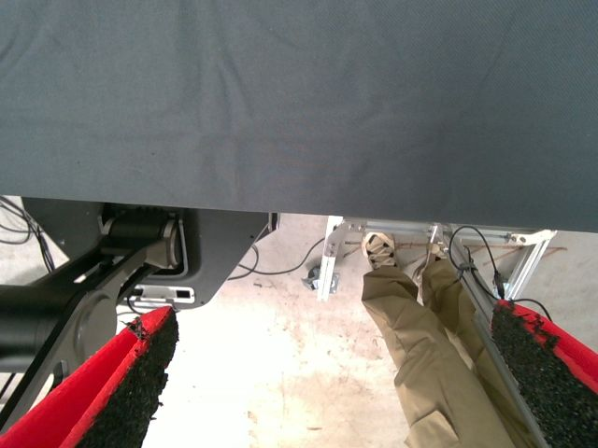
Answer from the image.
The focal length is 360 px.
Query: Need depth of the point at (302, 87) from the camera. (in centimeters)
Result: 21.5 centimeters
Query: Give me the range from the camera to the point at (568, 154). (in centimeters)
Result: 23.8 centimeters
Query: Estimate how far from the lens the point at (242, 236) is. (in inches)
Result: 39.3 inches
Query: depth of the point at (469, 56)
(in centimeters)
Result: 20.7 centimeters
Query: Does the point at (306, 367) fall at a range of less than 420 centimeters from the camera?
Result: yes
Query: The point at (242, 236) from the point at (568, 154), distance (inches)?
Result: 33.1 inches
